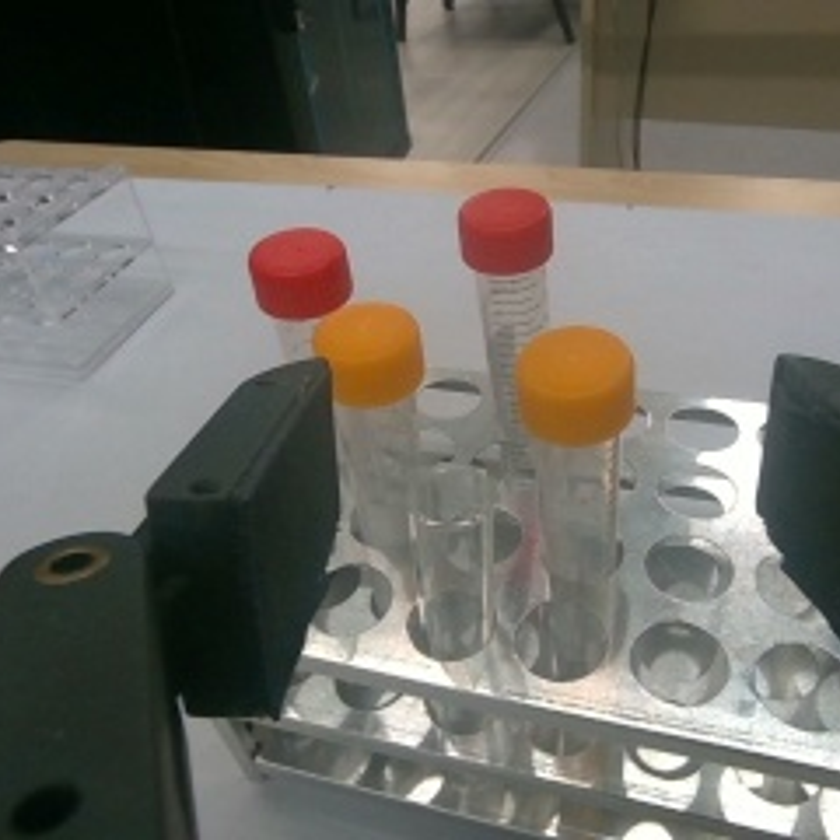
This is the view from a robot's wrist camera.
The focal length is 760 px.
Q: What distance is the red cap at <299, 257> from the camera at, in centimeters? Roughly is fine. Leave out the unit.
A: 16
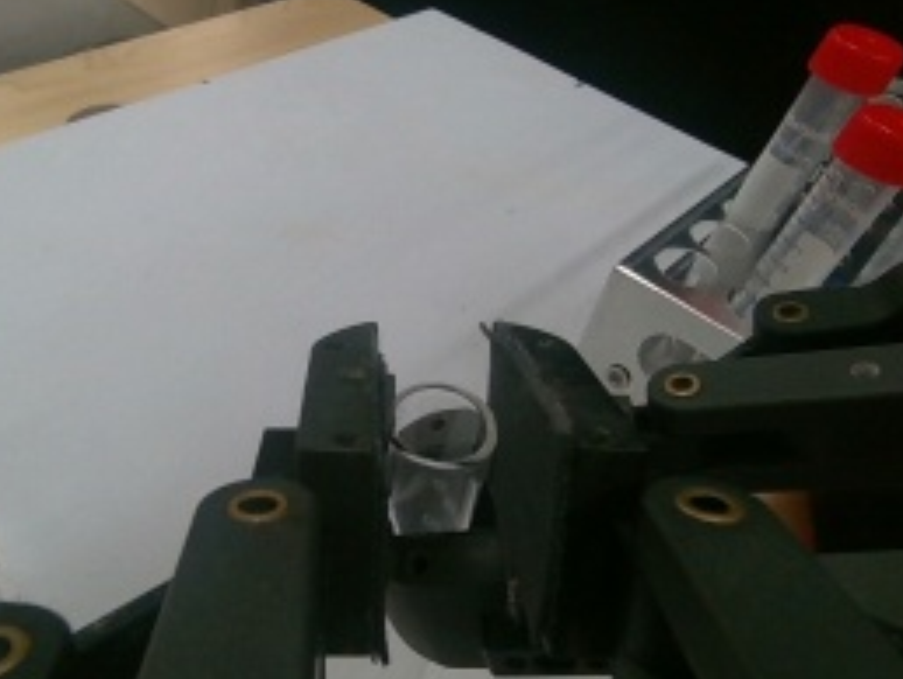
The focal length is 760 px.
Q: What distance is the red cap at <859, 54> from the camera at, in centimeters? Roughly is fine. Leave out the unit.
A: 20
